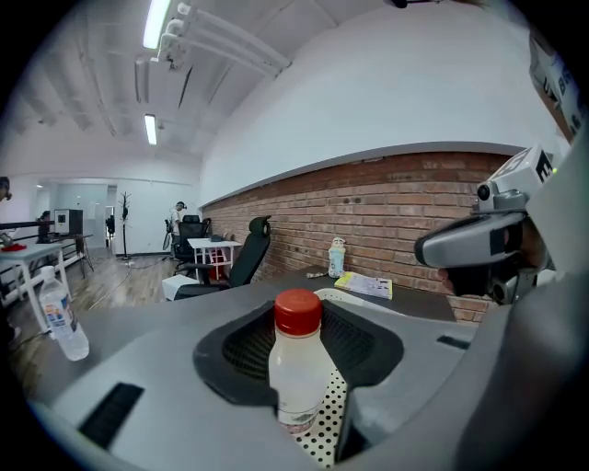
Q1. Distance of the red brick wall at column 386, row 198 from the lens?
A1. Roughly 25.6 inches

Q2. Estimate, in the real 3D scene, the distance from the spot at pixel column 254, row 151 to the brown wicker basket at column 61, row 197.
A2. Brown wicker basket not visible

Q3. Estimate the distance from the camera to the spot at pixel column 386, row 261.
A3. Roughly 25.9 inches

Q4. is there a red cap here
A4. Yep

